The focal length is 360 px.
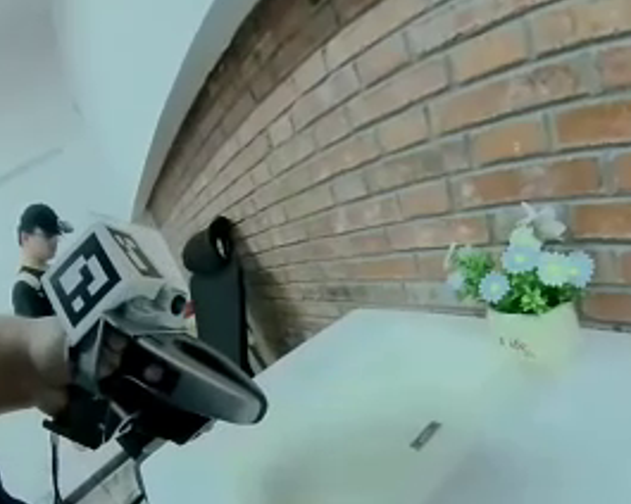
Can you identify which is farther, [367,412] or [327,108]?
[327,108]

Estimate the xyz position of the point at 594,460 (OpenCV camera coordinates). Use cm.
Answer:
(24.5, 17.7, 21.9)

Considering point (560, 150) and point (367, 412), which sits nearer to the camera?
point (560, 150)

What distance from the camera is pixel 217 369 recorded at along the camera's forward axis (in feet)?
1.020

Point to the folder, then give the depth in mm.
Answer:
(353, 443), 424 mm

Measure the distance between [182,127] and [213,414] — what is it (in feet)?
4.598

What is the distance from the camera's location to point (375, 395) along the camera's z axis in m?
0.507

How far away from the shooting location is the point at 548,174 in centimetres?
41.7

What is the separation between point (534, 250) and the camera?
0.337 meters

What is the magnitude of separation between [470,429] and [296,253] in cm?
80.9

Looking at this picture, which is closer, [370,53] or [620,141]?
[620,141]

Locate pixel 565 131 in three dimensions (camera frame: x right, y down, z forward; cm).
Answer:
(28.3, -16.8, 38.3)

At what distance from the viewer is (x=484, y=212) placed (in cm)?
52.3

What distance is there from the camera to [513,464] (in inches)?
10.49

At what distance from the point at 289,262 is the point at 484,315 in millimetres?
688

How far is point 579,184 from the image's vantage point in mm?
383

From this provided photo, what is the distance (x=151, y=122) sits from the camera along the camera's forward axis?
47.67 inches

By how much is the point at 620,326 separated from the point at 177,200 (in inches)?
76.77
